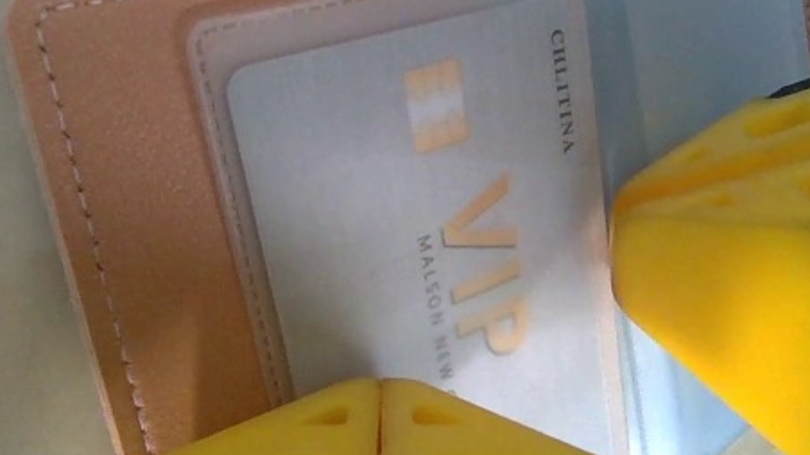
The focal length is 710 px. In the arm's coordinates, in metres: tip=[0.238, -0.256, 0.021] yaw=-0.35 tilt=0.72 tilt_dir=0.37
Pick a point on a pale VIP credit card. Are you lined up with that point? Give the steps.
Pale VIP credit card: pixel (423, 160)
Spot straight below the gripper: (347, 397)
Gap right in the picture ≈ 0.005 m
Gap up in the picture ≈ 0.035 m
Picture right, in the arm's axes = (cos(yaw), sin(yaw)) = (cos(-0.35), sin(-0.35)) = (0.939, -0.343)
Picture up, in the arm's axes = (-sin(yaw), cos(yaw)) = (0.343, 0.939)
Move = gap right × picture right + gap up × picture up = 0.005 × (0.939, -0.343) + 0.035 × (0.343, 0.939) = (0.017, 0.031) m
Target = tip + move = (0.238, -0.256) + (0.017, 0.031) = (0.255, -0.225) m
Distance to move = √(0.017² + 0.031²) = 0.035 m
Lined up (within 0.02 m)? 0.035 ≥ 0.02, so no
